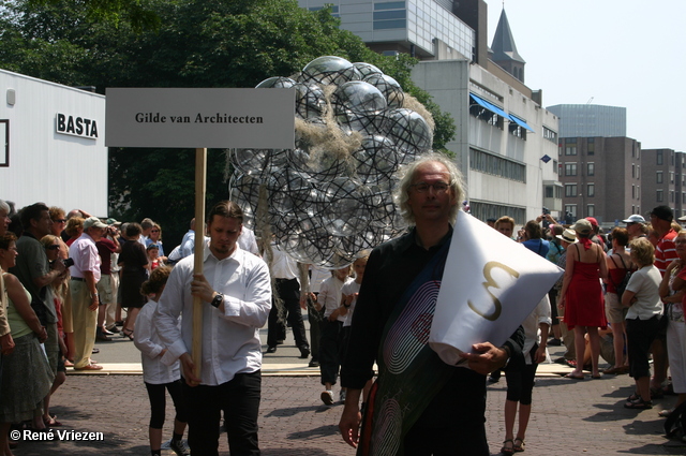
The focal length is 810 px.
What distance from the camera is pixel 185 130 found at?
4.92 m

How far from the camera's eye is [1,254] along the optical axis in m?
5.78

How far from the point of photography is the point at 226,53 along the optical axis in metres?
29.9

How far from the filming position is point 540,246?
11.9 meters

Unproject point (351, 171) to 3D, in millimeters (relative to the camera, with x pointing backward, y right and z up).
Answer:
(-6367, 63, 446)

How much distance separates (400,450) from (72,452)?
403 centimetres

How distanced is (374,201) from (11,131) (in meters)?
14.5

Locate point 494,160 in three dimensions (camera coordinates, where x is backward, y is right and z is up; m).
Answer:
(-63.09, 11.81, 5.26)

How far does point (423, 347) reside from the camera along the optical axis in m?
3.38

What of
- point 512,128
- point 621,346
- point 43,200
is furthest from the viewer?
point 512,128

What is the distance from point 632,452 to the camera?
6.72m

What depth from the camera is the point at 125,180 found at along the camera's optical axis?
3344cm

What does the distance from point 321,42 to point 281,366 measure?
23.8 m

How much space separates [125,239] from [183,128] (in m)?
9.14

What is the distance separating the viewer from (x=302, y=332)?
1146cm

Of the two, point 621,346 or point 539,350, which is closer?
point 539,350

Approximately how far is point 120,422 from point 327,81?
12.1ft

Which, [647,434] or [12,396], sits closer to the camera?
[12,396]

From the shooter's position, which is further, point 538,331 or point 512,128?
point 512,128

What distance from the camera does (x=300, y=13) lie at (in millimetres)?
33031

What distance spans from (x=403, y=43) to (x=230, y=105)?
70.6 metres

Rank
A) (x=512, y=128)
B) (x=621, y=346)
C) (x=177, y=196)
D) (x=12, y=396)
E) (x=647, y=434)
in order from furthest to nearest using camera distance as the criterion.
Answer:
(x=512, y=128), (x=177, y=196), (x=621, y=346), (x=647, y=434), (x=12, y=396)

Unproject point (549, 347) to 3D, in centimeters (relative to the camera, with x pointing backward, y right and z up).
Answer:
(-1312, 334, -193)
